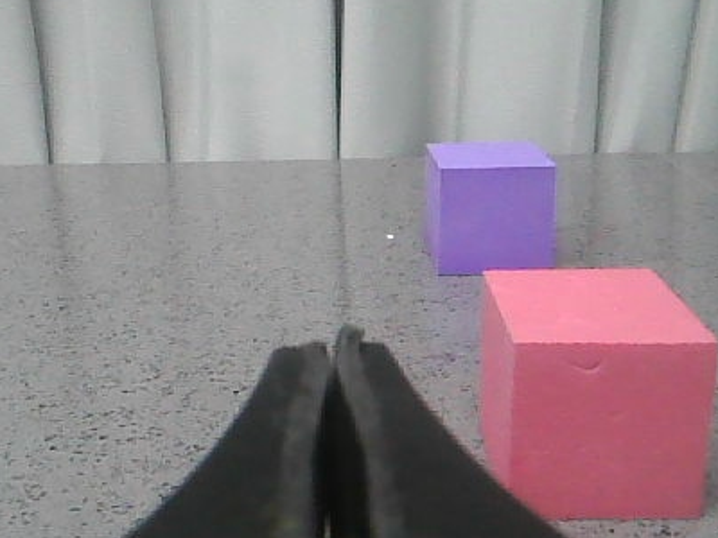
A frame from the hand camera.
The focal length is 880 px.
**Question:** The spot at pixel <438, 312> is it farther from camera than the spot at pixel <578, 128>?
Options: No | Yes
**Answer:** No

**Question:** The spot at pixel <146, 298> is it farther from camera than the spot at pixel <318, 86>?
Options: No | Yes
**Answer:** No

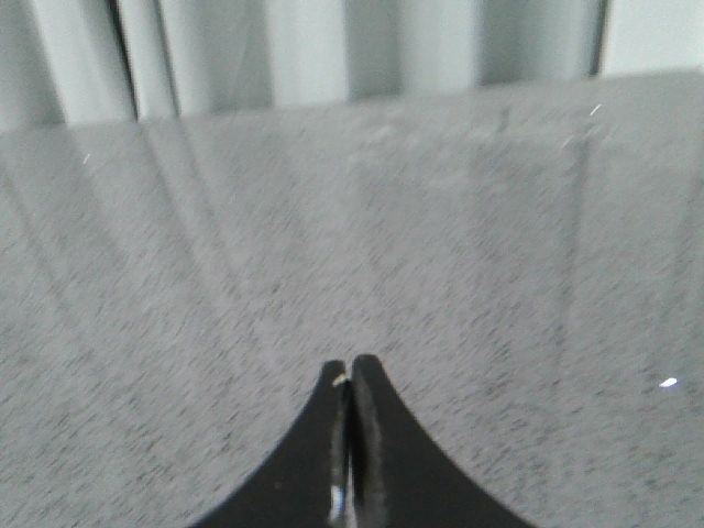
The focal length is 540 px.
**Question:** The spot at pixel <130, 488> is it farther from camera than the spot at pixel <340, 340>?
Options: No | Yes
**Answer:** No

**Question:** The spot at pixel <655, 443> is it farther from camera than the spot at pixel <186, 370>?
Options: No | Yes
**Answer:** No

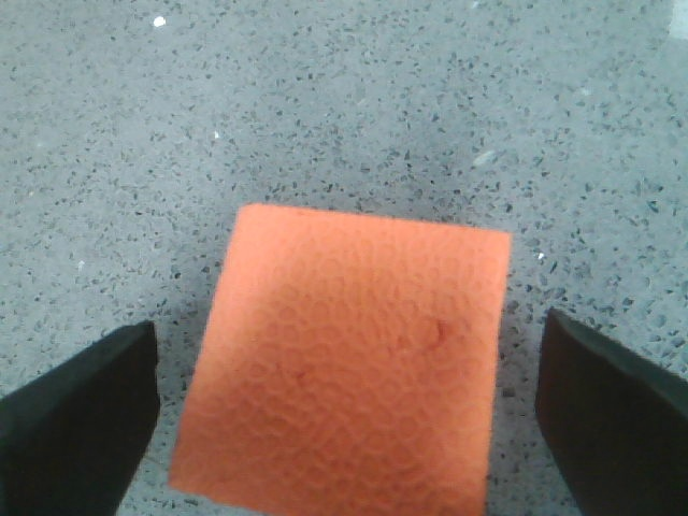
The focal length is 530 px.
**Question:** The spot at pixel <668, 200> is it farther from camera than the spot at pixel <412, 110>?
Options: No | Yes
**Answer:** No

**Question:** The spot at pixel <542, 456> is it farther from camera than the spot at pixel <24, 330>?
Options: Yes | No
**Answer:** No

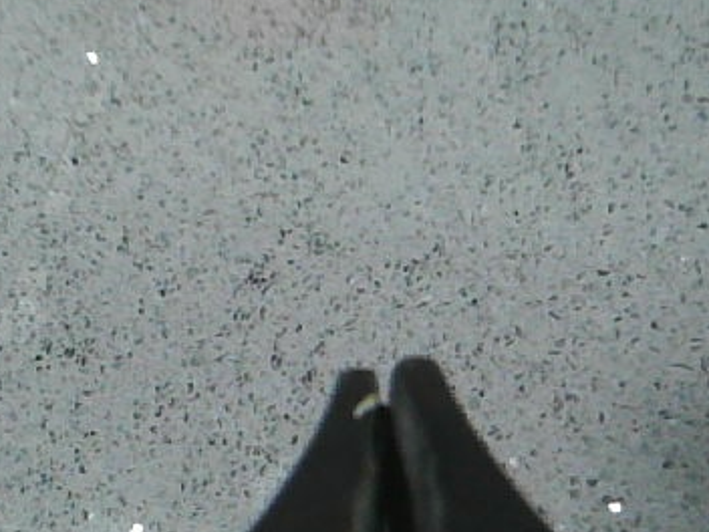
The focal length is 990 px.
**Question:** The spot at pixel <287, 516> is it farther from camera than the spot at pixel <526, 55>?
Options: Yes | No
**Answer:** No

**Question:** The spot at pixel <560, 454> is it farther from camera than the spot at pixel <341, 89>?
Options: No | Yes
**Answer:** No

